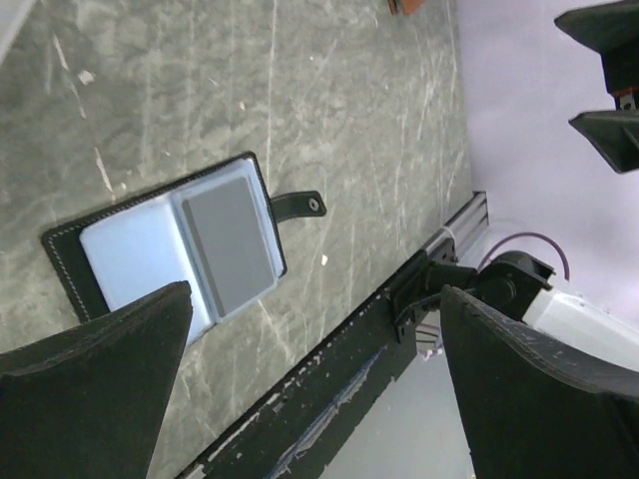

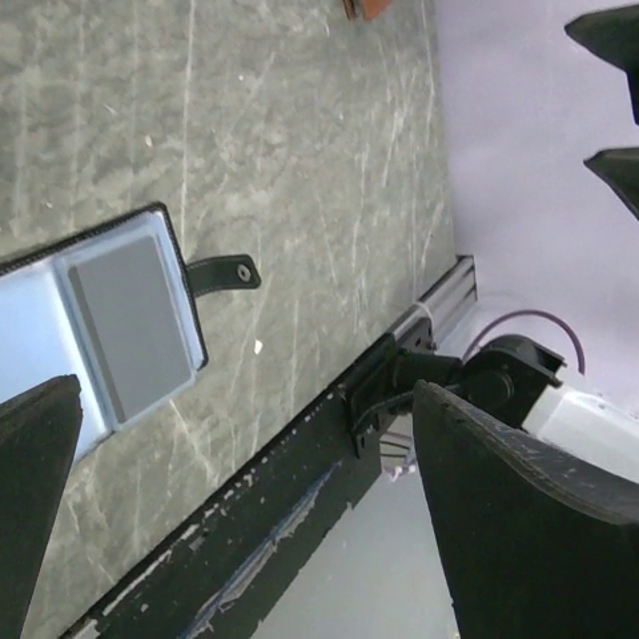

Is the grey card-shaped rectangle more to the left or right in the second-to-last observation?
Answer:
left
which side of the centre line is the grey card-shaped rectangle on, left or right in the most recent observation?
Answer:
left
